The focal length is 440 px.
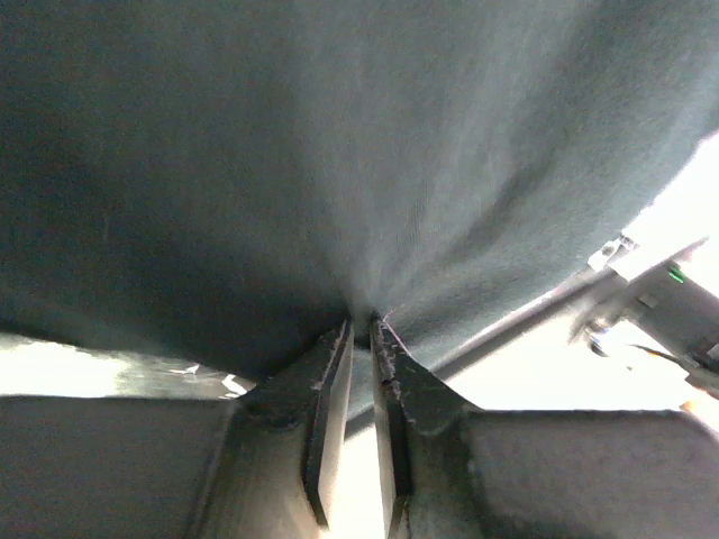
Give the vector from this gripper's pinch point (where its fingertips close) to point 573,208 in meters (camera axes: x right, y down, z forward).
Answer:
(0.091, -0.047, 0.033)

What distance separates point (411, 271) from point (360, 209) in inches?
1.59

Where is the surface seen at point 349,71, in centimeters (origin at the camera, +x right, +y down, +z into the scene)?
(-0.2, -4.4, 9.4)

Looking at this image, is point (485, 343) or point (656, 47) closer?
point (656, 47)

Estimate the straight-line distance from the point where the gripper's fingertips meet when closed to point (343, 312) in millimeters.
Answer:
9

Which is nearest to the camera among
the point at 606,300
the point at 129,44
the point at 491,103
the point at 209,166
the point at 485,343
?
the point at 129,44

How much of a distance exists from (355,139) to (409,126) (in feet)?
0.057

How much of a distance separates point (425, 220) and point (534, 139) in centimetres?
5.1

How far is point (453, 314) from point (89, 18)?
16.5 cm

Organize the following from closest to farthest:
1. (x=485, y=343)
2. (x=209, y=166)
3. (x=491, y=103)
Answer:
(x=209, y=166)
(x=491, y=103)
(x=485, y=343)

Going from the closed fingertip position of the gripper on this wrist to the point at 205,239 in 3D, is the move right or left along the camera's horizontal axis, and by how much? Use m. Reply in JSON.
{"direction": "left", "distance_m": 0.034}

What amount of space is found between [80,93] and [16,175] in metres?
0.018

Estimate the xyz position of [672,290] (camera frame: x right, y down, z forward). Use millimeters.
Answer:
(274, 15, 381)

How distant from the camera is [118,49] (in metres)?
0.069

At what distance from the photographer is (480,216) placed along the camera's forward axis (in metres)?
0.163

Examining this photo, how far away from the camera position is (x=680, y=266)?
1.319ft

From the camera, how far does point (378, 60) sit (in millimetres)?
97

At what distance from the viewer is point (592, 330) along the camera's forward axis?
1.289 ft

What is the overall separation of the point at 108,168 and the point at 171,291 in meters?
0.034

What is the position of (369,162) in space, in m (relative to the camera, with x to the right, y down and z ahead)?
(0.002, -0.029, 0.115)

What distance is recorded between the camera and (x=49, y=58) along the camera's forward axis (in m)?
0.065

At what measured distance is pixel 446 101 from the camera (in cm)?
11.8

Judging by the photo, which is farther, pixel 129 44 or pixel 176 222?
pixel 176 222

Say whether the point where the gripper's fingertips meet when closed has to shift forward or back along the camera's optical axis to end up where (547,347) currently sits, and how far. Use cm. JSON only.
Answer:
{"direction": "forward", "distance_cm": 20.4}

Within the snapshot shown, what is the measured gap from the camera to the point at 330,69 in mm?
91

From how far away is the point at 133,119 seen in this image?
0.254 ft

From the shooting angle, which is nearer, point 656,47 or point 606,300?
point 656,47
